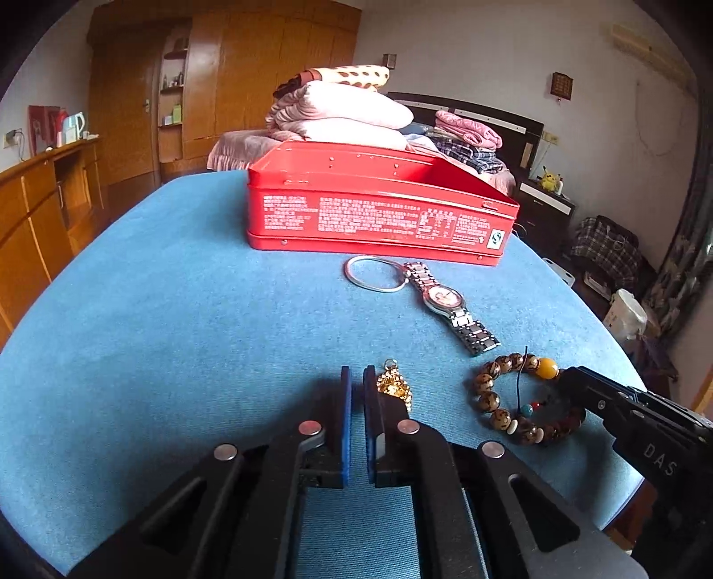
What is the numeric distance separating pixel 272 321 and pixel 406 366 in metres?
0.082

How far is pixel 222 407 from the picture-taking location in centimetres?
11.0

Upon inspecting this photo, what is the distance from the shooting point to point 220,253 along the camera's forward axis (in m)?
0.211

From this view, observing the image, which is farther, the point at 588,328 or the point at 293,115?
the point at 293,115

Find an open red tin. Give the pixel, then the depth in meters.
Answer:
(379, 218), 0.214 meters

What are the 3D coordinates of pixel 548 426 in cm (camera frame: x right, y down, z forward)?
(10.5, 6.7, 11.2)

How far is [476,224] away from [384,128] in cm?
131.9

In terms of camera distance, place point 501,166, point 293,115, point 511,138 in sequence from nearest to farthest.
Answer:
point 293,115 < point 501,166 < point 511,138

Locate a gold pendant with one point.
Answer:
[395,388]

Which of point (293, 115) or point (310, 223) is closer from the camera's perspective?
point (310, 223)

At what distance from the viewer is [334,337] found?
0.508 feet

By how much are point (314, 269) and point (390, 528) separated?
17.7cm

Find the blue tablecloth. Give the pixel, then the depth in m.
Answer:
(178,334), 0.137 m

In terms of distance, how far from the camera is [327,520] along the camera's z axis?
0.260ft

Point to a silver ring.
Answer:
[379, 286]

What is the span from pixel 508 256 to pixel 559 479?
0.254 meters

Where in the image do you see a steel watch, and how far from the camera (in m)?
[444,299], 0.184 m

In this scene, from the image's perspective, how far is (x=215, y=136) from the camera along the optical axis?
8.270 ft

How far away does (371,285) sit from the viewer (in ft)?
0.655

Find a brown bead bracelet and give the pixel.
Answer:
(490,401)

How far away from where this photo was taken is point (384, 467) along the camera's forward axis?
6.5cm

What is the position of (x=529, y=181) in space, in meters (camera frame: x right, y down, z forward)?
(1.388, -0.989, 1.722)

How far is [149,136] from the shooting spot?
2.210m
